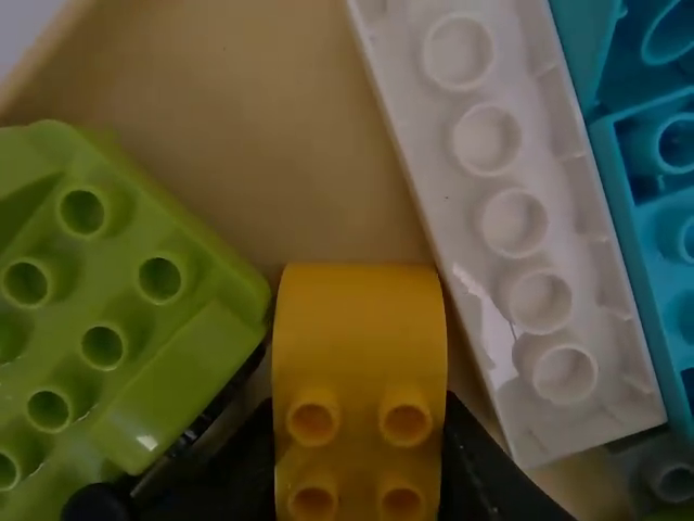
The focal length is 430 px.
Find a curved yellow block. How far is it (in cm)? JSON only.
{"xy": [359, 348], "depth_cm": 7.5}
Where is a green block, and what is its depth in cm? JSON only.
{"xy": [131, 314], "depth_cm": 7.3}
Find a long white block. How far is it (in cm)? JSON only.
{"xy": [510, 223], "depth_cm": 7.7}
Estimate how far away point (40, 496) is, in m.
0.08
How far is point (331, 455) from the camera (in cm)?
7.5
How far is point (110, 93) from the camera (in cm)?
8.6
